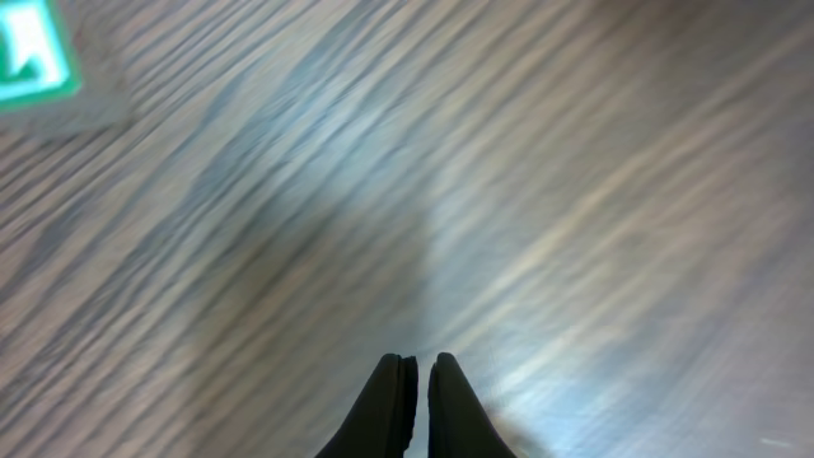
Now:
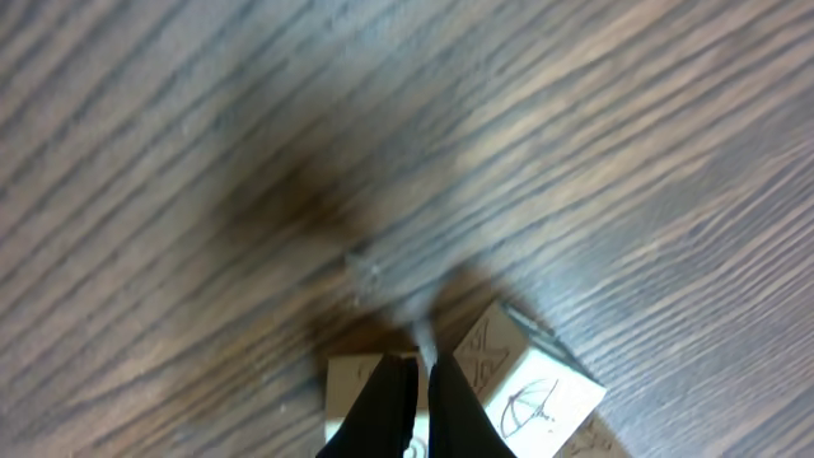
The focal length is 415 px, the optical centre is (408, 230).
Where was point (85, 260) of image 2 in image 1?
out of view
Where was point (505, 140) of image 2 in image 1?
[475, 335]
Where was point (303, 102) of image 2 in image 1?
[322, 331]
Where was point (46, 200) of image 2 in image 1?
[130, 431]
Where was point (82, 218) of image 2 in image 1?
[156, 442]
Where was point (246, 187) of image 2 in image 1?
[282, 400]
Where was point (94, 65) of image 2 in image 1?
[173, 327]
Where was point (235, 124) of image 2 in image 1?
[274, 354]
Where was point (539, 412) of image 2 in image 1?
out of view
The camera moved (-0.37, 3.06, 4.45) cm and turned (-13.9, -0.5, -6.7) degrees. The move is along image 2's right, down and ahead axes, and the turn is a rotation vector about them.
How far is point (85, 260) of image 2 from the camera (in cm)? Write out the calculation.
Match in image 1: out of view, so can't triangulate
Depth by eye ≈ 11.6 cm
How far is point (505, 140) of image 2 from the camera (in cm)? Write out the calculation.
Match in image 1: (475, 335)
Lens distortion: small
Without the rotation = (475, 335) rotated by (13.9, 0.5, 6.7) degrees = (470, 239)
Disparity in y = 239 - 140 = 99 px
Pixels from centre = 239 - 230 = 9 px
Depth = (focal length × move down - pixels from centre × move ahead) / disparity = (415 × 3.06 - 9 × 4.45) / 99 = (1269.9 - 40.05) / 99 = 1229.85 / 99 = 12.4 cm
